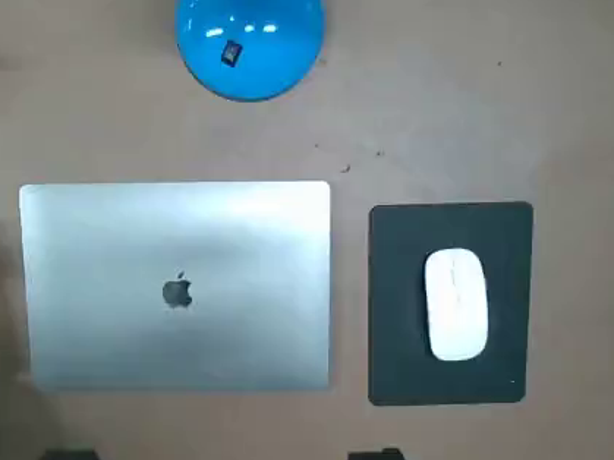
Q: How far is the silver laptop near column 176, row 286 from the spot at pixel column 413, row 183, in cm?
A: 25.5 cm
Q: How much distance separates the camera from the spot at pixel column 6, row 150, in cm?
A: 54.2 cm
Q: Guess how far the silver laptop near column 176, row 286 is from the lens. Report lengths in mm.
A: 556 mm
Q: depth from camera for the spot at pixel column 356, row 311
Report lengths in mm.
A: 576 mm
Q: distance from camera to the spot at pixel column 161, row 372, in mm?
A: 560 mm
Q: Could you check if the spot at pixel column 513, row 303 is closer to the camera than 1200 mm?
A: Yes
